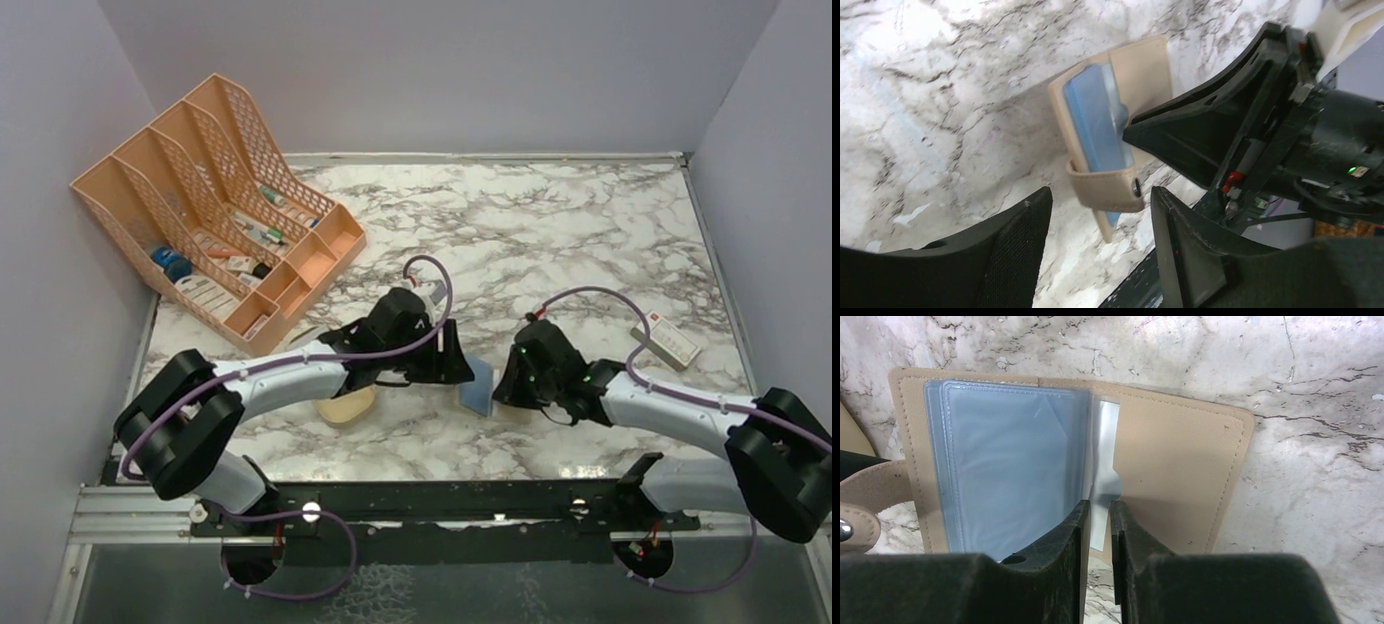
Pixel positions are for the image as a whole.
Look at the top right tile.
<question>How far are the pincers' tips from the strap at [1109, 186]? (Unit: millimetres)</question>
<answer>6 mm</answer>
